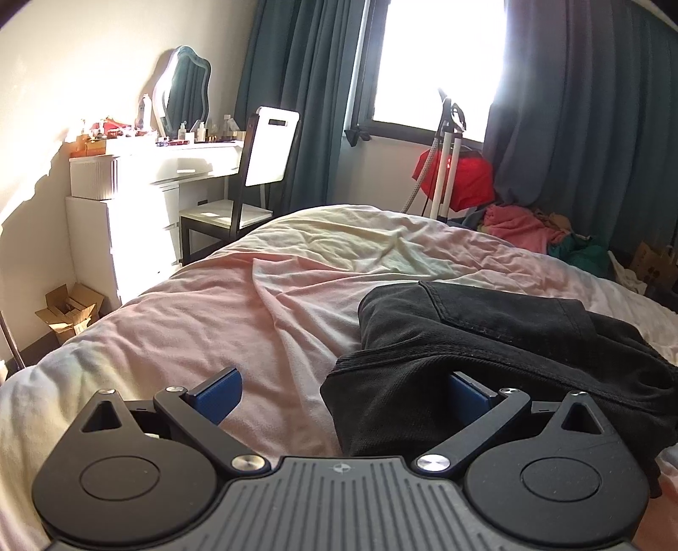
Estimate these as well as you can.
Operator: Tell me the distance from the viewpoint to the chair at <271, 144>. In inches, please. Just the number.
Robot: 50.3
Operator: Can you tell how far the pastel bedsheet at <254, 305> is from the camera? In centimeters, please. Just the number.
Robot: 34.3
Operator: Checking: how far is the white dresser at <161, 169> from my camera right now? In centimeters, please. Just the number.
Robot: 100.2
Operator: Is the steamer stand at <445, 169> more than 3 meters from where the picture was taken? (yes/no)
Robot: no
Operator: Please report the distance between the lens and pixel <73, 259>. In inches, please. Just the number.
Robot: 41.0
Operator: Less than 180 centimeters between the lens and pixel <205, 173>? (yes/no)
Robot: yes
